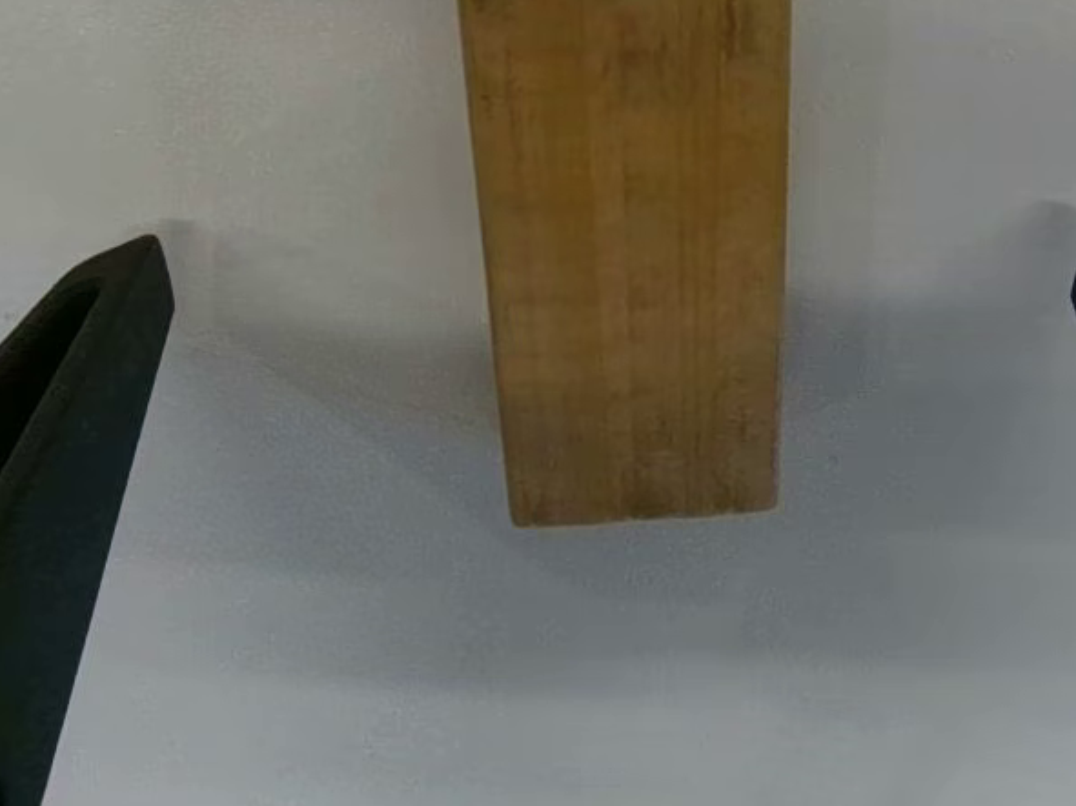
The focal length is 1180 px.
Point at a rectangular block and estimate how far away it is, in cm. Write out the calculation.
Location: (625, 222)
Edges: (481, 237), (787, 216)
Apparent span = √((787 - 481)² + (237 - 216)²) = 307 px
True span ≈ 3.5 cm
Distance = focal length × true span / apparent span = 1180 × 3.5 / 307 = 13.5 cm
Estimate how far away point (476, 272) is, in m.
0.164
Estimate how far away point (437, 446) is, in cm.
17.6
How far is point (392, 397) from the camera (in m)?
0.173
